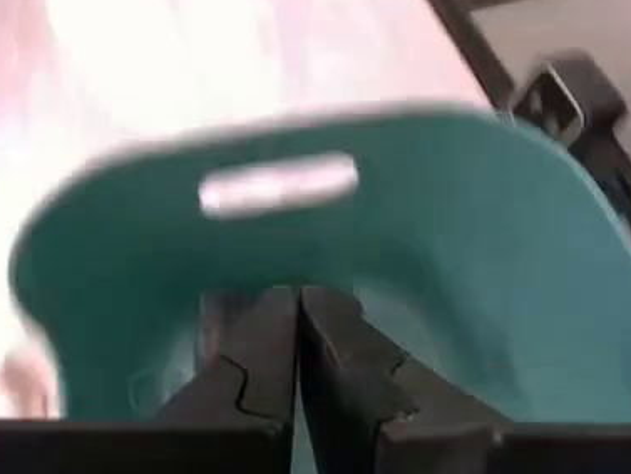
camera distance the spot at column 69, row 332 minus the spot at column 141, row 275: -0.032 meters
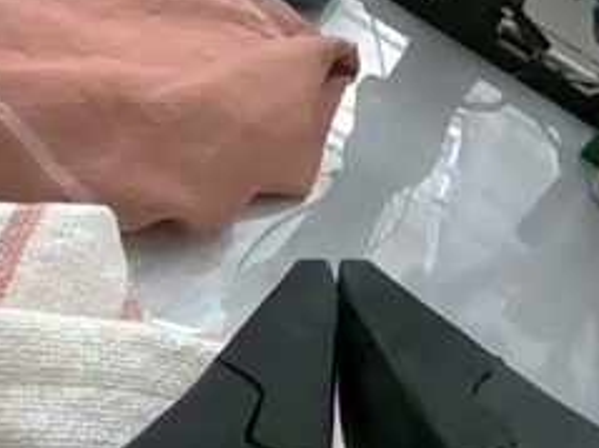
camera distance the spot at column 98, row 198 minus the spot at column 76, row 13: -0.048 meters
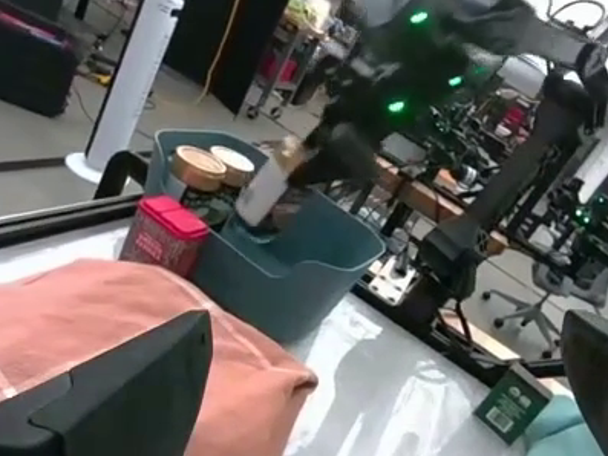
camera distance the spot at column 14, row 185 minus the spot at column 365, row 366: 1.672 meters
